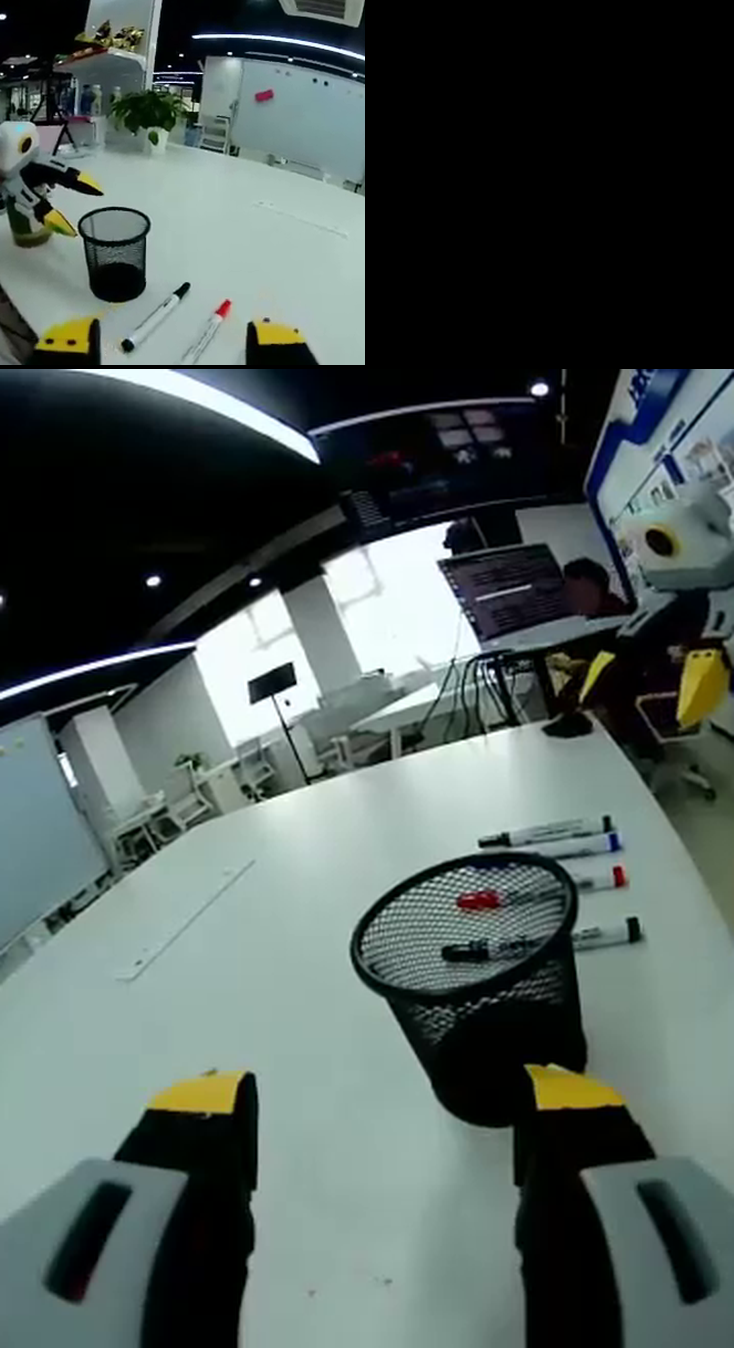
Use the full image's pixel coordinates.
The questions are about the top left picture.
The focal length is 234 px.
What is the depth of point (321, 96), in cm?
103.3
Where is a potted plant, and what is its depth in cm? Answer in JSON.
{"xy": [145, 113], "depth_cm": 96.6}
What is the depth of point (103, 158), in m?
0.96
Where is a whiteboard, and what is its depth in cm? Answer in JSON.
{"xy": [304, 121], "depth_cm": 114.7}
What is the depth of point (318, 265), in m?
0.38
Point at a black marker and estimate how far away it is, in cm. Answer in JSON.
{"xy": [155, 315], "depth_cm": 25.2}
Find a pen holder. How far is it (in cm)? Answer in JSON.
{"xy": [114, 254], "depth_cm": 24.3}
